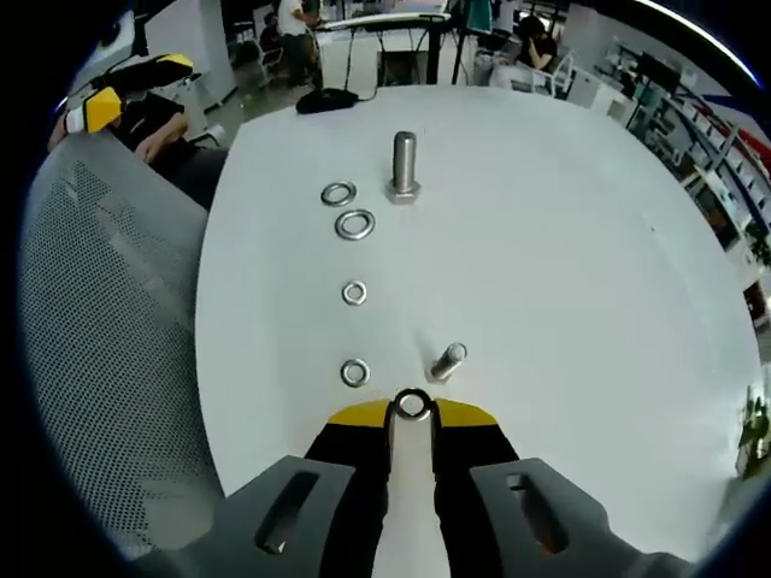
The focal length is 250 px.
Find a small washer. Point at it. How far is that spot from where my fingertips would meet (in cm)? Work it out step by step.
Where the fingertips would meet: at (424, 391), depth ≈ 12.8 cm
Small washer: at (343, 234), depth ≈ 21.4 cm
Forward = object depth − fingertip depth = 21.4 − 12.8 = 8.6 cm
Right of the fingertips ≈ -6.3 cm
Down from the fingertips ≈ -10.2 cm
Distance = √(forward² + right² + down²) = √(8.6² + (-6.3)² + (-10.2)²) = 14.8 cm
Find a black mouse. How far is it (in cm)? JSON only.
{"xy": [328, 99], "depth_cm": 33.3}
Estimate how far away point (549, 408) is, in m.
0.148
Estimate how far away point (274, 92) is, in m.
2.590
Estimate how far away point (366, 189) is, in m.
0.244
